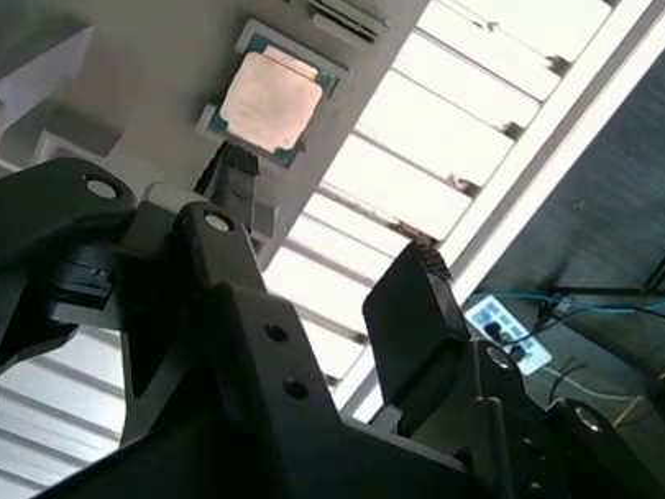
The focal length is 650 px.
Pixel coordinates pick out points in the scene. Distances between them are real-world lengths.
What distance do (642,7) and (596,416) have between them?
0.286 meters

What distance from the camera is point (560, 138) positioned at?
1.213 feet

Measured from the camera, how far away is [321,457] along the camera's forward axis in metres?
0.073

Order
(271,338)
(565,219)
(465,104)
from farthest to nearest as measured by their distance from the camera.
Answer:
1. (565,219)
2. (465,104)
3. (271,338)

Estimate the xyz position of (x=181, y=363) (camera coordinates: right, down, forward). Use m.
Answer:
(-0.023, 0.017, 0.096)

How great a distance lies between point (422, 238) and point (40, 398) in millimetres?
283

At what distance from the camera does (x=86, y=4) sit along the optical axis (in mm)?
315

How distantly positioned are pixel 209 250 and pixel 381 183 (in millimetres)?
278

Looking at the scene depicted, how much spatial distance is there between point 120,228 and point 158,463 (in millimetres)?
47

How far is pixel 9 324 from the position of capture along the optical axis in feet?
0.319

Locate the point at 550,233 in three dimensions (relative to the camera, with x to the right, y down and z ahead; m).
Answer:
(0.437, -0.031, 1.345)

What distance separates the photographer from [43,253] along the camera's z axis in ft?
0.299

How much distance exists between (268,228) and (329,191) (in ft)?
0.167

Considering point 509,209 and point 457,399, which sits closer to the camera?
point 457,399

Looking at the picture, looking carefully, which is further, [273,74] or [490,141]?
[490,141]

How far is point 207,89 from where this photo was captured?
0.338 metres

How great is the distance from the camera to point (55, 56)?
0.281 m

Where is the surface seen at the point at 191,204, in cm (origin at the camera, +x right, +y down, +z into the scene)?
(-2.6, -0.8, 11.6)

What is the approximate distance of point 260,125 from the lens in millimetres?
334

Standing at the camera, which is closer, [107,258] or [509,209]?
[107,258]

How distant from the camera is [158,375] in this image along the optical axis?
0.330 feet

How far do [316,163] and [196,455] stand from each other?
294mm

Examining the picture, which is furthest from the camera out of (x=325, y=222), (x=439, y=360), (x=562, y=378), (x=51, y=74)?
(x=562, y=378)
